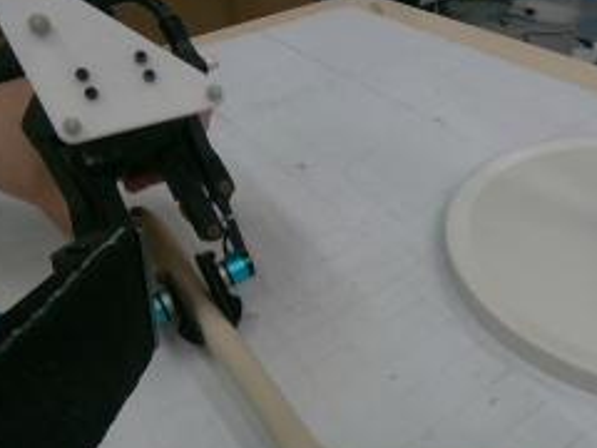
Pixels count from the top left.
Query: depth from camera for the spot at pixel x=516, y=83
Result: roughly 0.458 metres
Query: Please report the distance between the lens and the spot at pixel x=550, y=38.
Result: roughly 2.039 metres
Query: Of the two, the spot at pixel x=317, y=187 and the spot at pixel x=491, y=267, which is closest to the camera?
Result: the spot at pixel x=491, y=267
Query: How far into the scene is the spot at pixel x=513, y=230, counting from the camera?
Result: roughly 0.289 metres
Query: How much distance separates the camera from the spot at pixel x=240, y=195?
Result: roughly 0.379 metres
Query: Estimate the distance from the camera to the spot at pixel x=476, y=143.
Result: roughly 0.388 metres
